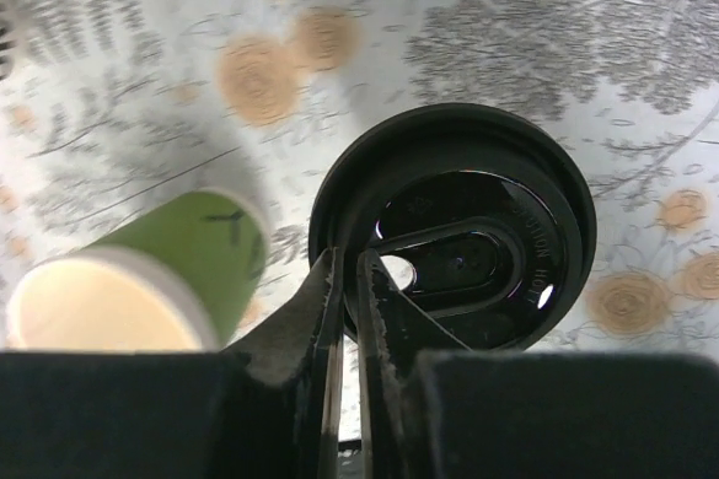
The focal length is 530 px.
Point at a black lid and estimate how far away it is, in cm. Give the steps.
Pixel: (455, 189)
Opposite edges: (345, 152), (585, 279)
Size in the image = sqrt((585 - 345)^2 + (279 - 152)^2) = 272 px
Real size ≈ 8.0 cm
Distance = focal length * real size / size in the image = 530 * 8.0 / 272 = 15.6 cm
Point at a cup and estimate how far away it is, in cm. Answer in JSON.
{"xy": [148, 294], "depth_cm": 19.4}
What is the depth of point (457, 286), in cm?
15.8
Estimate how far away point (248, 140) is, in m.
0.28
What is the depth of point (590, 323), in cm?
28.1
